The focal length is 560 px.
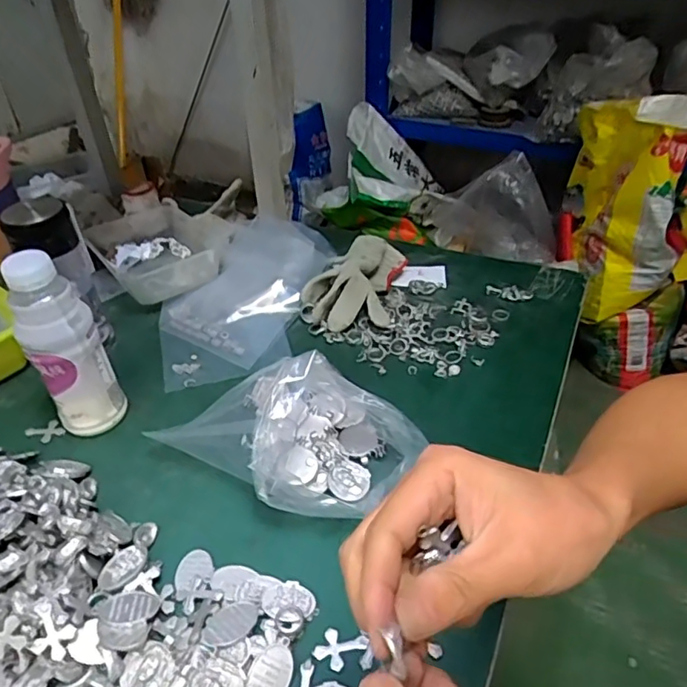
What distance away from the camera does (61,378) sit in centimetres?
52.6

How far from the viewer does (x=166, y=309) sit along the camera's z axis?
29.67 inches

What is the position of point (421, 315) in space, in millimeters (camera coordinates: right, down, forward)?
(99, -35, 717)

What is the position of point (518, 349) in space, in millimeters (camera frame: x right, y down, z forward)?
(207, 8, 664)

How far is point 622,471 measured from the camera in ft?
0.87

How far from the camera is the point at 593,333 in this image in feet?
5.30

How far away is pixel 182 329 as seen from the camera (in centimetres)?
70.7

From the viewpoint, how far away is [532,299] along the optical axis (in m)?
0.74

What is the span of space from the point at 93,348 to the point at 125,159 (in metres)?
2.07

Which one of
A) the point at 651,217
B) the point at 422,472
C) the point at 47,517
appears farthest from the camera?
the point at 651,217

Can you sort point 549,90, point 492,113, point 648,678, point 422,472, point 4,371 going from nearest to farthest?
1. point 422,472
2. point 4,371
3. point 648,678
4. point 549,90
5. point 492,113

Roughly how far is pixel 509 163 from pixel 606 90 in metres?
0.32

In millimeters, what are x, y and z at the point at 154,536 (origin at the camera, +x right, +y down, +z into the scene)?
(-164, 167, 481)

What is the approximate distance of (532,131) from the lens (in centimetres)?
174.0

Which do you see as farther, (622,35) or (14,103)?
(14,103)

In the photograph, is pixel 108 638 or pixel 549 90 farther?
pixel 549 90

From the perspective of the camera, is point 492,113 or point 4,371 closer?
point 4,371

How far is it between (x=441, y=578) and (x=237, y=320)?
21.42 inches

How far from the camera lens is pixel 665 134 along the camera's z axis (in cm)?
131.1

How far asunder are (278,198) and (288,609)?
1.869 feet

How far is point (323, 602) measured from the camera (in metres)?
0.43

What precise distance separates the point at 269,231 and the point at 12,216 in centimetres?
32.5

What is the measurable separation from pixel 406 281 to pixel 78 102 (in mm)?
581
